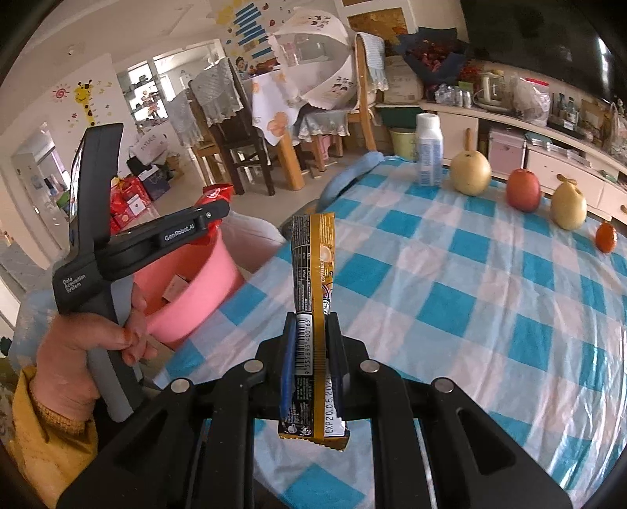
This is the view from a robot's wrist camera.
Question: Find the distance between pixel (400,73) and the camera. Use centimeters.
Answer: 108.7 cm.

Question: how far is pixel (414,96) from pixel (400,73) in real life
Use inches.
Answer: 7.0 in.

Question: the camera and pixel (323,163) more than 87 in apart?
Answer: No.

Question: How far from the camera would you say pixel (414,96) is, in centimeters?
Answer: 113.0 cm.

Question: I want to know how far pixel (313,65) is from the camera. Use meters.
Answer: 1.065 m.

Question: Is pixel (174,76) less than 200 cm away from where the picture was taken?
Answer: No.

